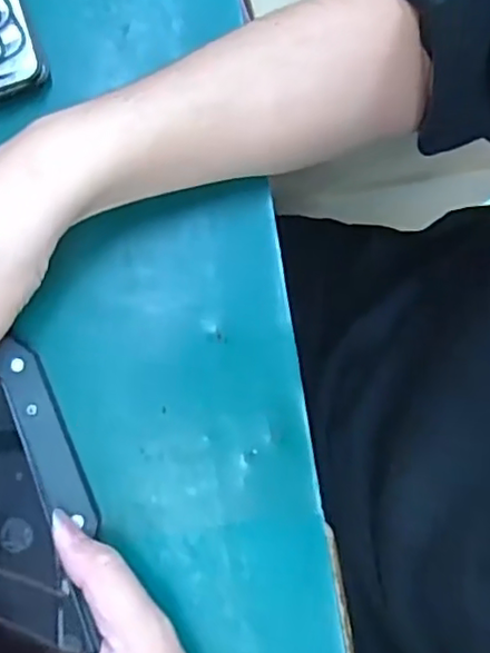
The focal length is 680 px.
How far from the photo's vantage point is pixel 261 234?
0.37m

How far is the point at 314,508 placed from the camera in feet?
1.16

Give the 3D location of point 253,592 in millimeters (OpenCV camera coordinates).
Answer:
(1, 119, 348)

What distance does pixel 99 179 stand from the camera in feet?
0.95

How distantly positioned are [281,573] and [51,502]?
0.11 meters

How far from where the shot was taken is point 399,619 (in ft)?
1.48

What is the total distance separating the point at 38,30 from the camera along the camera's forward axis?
36.2 centimetres

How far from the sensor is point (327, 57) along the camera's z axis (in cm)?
32.1

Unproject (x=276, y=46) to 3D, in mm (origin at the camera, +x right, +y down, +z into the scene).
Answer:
(16, -137, 317)

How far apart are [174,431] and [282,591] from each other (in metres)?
0.09

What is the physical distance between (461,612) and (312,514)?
119mm

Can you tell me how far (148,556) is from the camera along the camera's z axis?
34.8 cm

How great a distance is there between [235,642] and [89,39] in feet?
1.04

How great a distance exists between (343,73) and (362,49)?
1.5 centimetres

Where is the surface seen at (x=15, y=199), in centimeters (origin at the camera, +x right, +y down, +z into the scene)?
(-9.9, -5.4, 27.9)

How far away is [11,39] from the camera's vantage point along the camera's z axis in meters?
0.34

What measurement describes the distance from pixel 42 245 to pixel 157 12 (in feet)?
0.57

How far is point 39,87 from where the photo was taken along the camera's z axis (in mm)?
354
